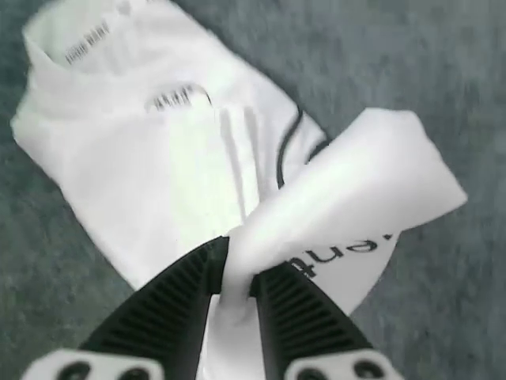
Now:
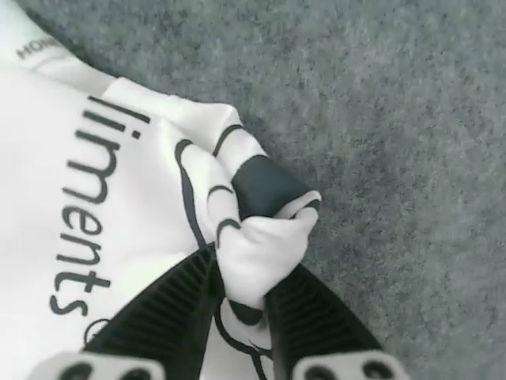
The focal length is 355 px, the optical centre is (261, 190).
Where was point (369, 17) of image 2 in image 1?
out of view
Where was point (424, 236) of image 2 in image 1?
out of view
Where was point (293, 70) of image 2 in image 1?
[413, 34]
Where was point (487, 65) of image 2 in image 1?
out of view
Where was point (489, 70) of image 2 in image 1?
out of view
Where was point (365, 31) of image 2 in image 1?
out of view
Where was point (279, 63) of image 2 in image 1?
[401, 34]
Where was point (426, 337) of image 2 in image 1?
out of view
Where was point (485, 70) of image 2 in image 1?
out of view
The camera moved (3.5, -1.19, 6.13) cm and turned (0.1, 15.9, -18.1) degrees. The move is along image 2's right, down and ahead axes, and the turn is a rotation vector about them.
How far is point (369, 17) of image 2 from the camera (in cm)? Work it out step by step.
Same point in image 1: out of view, so can't triangulate
Estimated depth: about 15.4 cm
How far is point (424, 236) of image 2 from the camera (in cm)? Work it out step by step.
Same point in image 1: out of view, so can't triangulate
Estimated depth: about 18.8 cm
